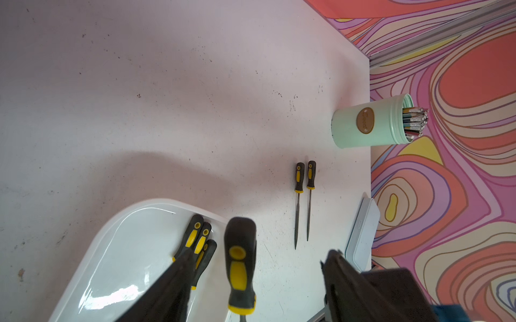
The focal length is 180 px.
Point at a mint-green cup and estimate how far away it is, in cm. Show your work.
Location: (368, 124)
Opposite edges: (371, 102), (374, 145)
Span in the image = √((374 − 371)² + (145 − 102)²) = 43 px
Actual span ≈ 9.6 cm
Distance from the camera = focal length × actual span ÷ span in the image = 180 × 9.6 ÷ 43 = 40.2 cm
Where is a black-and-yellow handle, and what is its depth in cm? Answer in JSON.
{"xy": [300, 167], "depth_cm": 38.4}
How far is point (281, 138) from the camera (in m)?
0.373
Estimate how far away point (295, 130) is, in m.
0.400
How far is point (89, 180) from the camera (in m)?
0.193
